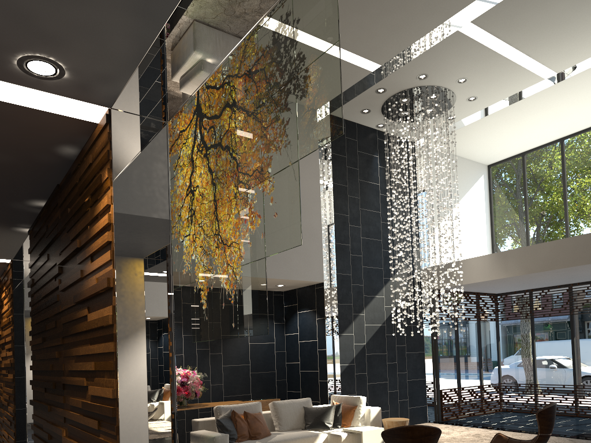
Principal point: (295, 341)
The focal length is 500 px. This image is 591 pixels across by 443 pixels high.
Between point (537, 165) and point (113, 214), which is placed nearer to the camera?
point (113, 214)

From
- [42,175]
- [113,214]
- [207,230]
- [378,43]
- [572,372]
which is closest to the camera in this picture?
[113,214]

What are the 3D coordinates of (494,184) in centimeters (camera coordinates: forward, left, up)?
(1192, -478, 376)

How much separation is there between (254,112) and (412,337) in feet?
23.6

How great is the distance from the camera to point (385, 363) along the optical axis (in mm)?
9722

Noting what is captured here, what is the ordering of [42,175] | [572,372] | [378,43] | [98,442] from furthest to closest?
[572,372] → [378,43] → [42,175] → [98,442]

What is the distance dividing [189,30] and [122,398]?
1.68 meters

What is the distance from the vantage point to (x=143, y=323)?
2603 mm

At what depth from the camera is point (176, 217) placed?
16.4ft

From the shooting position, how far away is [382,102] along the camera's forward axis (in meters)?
8.83

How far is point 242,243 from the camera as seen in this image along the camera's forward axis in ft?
12.9

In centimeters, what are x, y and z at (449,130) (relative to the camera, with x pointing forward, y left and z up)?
(1004, -312, 426)

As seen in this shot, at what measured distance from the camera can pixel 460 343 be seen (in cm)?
1111

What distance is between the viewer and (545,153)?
1093cm

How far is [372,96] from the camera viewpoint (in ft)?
28.2

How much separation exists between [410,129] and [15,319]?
6723 mm

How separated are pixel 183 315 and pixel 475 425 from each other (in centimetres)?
596

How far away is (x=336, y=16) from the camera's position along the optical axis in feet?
9.76

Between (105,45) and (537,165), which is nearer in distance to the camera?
(105,45)

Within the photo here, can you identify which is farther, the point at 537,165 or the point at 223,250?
the point at 537,165

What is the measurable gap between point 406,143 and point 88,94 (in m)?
8.09

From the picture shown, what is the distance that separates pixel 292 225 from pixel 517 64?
6696mm

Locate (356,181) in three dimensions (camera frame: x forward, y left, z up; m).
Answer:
(9.50, -1.17, 3.04)
